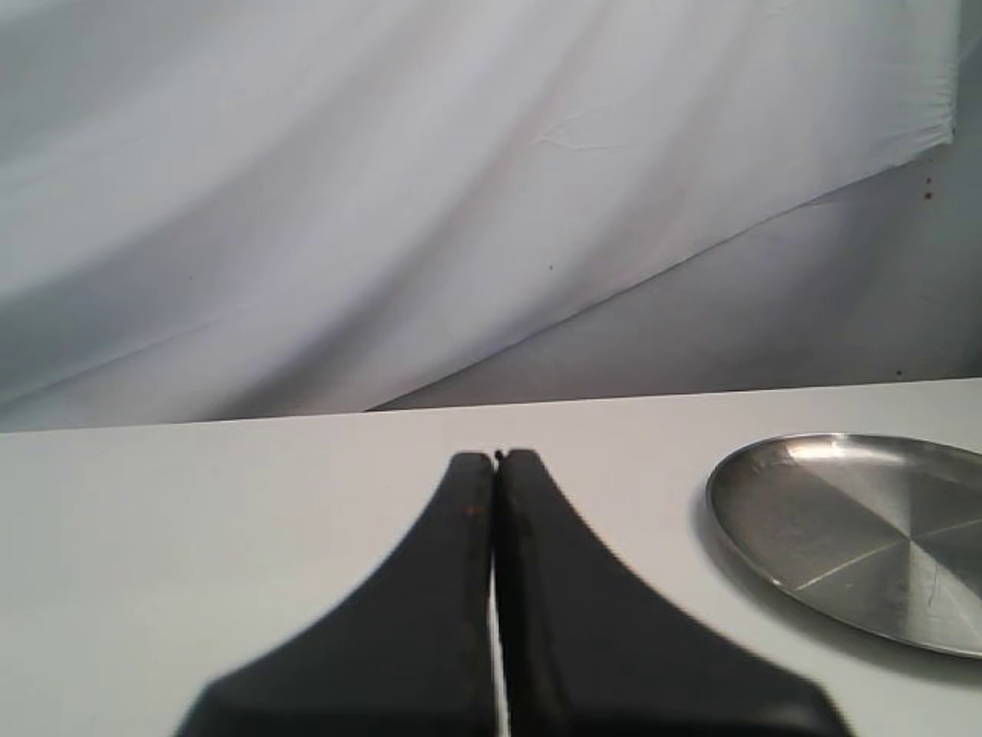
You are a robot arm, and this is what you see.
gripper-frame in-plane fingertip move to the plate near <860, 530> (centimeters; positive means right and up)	(19.5, -16.7)
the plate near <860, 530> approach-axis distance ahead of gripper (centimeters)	24.1
